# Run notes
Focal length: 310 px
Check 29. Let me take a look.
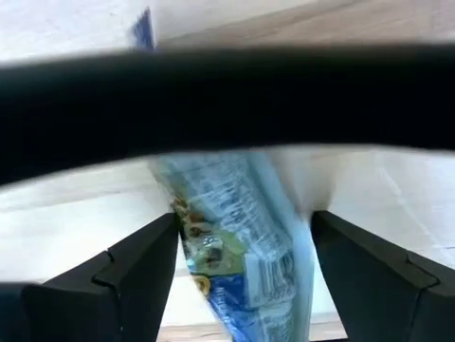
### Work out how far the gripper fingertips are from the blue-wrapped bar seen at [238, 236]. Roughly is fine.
7mm.

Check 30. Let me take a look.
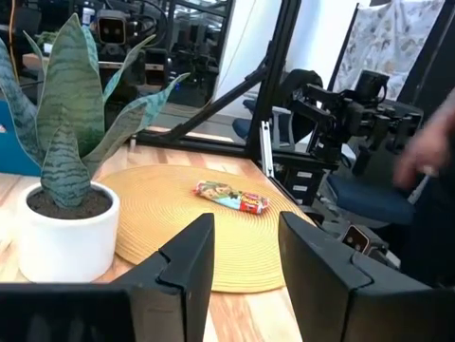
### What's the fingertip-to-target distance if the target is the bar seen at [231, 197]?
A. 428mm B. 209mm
A.

